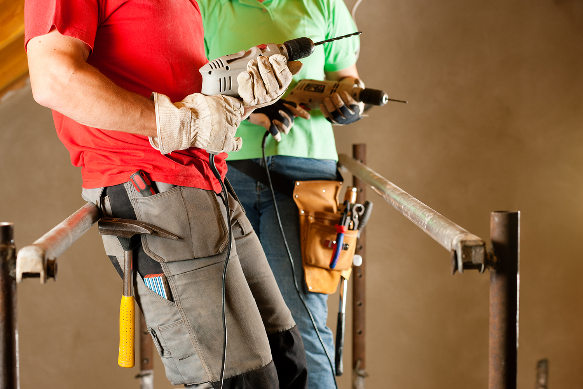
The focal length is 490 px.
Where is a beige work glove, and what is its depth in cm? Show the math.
Location: (197, 122)
Opposite edges: (156, 123), (240, 122)
Size in pixels = sqrt((240 - 156)**2 + (123 - 122)**2) = 84 px
True size ~ 18.6 cm
Depth = focal length * true size / size in pixels = 490 * 18.6 / 84 = 108.5 cm
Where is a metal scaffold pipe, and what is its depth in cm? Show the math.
Location: (424, 218)
Opposite edges: (339, 154), (485, 265)
Size in pixels = sqrt((485 - 339)**2 + (265 - 154)**2) = 183 px
True size ~ 41.3 cm
Depth = focal length * true size / size in pixels = 490 * 41.3 / 183 = 110.6 cm
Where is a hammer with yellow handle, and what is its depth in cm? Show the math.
Location: (128, 297)
Opposite edges: (125, 367), (130, 219)
Size in pixels = sqrt((130 - 125)**2 + (367 - 219)**2) = 148 px
True size ~ 33.5 cm
Depth = focal length * true size / size in pixels = 490 * 33.5 / 148 = 110.9 cm
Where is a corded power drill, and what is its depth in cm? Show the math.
Location: (240, 60)
Opposite edges: (202, 81), (361, 32)
Size in pixels = sqrt((361 - 202)**2 + (81 - 32)**2) = 166 px
True size ~ 39.3 cm
Depth = focal length * true size / size in pixels = 490 * 39.3 / 166 = 116.0 cm
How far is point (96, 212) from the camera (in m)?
1.145
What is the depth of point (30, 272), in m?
0.901
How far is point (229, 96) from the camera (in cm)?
116.3
